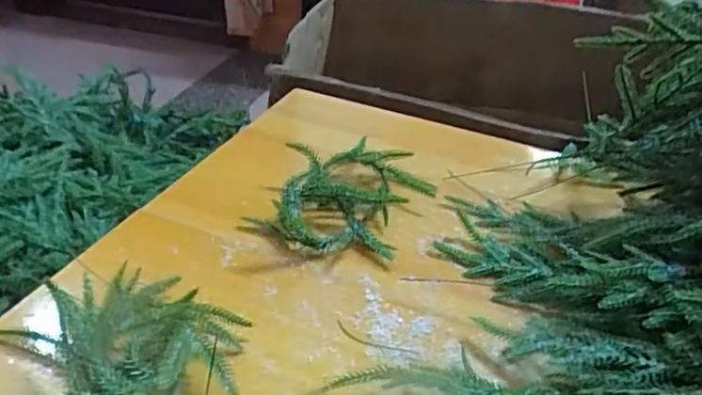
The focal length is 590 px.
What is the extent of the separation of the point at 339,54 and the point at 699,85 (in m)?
0.954

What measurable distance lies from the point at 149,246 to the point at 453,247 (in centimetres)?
25.3

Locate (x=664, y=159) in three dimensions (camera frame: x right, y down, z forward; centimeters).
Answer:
(23.5, -2.8, 44.4)

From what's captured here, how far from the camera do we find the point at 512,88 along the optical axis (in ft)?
4.047

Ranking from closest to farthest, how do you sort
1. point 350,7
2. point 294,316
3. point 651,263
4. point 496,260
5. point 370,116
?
point 651,263 → point 294,316 → point 496,260 → point 370,116 → point 350,7

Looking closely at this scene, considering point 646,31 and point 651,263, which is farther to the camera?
point 646,31

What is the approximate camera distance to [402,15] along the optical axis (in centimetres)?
117.4

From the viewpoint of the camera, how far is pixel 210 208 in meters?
0.536

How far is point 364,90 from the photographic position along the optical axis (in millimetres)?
750

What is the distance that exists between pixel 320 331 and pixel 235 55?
1.820 metres

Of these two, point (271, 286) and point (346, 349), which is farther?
point (271, 286)

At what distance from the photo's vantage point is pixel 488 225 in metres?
0.536

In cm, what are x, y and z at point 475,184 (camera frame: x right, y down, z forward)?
(12.4, -1.3, 58.9)

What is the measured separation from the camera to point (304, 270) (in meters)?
0.478

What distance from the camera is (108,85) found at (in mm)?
984

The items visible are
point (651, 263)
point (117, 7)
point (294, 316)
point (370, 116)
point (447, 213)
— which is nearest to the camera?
point (651, 263)

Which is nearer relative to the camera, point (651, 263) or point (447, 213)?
point (651, 263)

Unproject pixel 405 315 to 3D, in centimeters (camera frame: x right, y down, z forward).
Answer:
(4.0, 8.7, 44.0)

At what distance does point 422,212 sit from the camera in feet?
1.795

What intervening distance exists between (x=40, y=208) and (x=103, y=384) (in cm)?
44.2

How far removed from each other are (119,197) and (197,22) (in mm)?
1974

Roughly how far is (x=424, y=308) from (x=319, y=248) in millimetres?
102

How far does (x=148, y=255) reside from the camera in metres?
0.477
